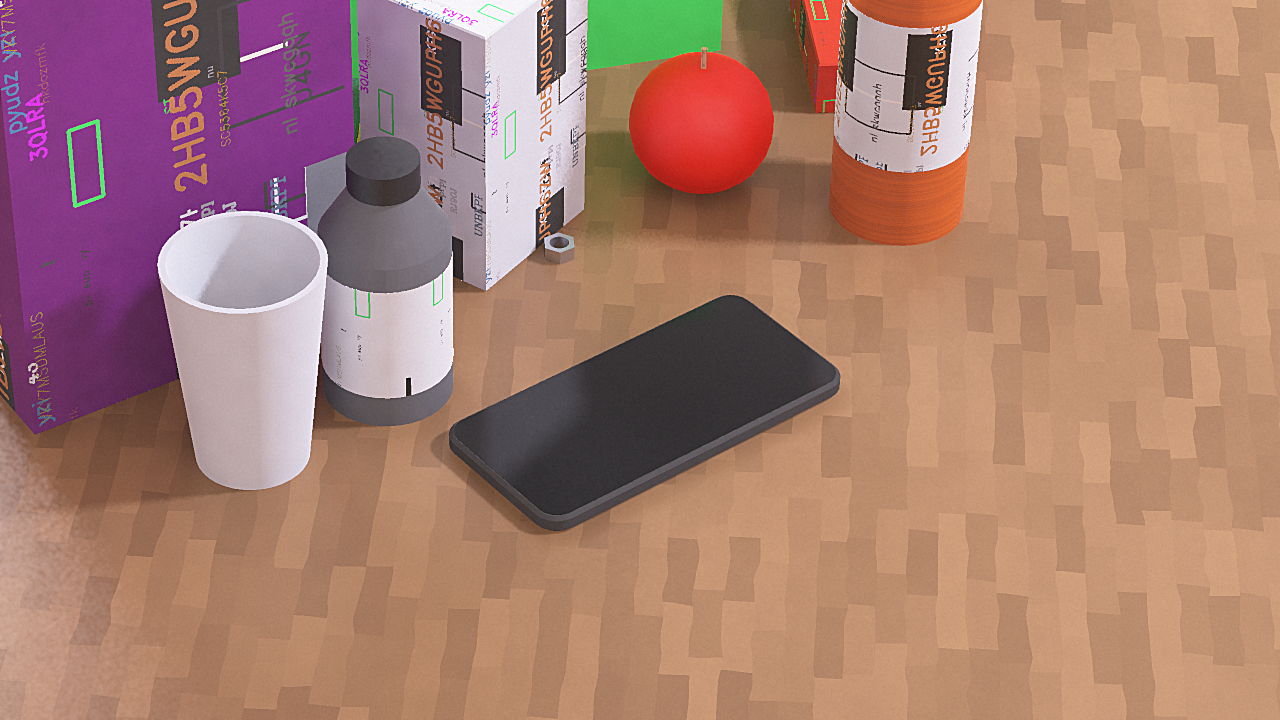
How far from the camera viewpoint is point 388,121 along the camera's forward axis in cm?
161.6

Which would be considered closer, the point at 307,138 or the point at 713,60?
the point at 307,138

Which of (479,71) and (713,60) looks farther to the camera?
(713,60)

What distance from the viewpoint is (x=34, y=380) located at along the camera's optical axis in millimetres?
1537

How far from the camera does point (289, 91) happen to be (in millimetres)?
1534

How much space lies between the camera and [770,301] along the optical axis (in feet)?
5.369

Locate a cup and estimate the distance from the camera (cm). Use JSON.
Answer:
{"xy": [246, 341], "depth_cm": 147.2}

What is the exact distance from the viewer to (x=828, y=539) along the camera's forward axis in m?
1.516

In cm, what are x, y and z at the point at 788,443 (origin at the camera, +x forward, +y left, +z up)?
(156.2, -6.1, -3.4)

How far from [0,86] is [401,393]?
21.8 centimetres

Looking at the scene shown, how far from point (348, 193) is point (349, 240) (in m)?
0.019

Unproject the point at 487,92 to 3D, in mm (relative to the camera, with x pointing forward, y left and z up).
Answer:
(1572, 63, 111)

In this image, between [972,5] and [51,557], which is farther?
[972,5]

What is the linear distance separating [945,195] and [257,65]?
326 millimetres

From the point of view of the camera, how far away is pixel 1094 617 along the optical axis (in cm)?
148.3

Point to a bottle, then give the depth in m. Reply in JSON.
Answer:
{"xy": [387, 290], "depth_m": 1.520}

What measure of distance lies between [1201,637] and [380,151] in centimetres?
37.8

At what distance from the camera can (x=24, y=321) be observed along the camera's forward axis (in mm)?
1517

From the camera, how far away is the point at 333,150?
5.137 feet
